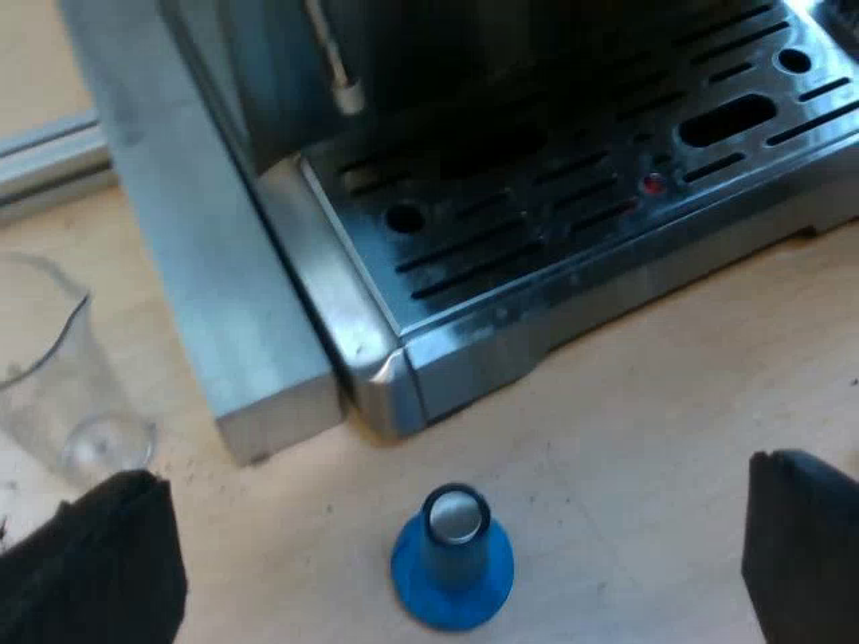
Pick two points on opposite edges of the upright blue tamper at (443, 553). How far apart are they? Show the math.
True size ≈ 5.0 cm
Edges: (406, 522), (503, 603)
Size in the image = √((503 - 406)² + (603 - 522)²) = 126 px
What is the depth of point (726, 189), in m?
0.376
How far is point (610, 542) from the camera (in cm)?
34.9
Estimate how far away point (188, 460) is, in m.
0.365
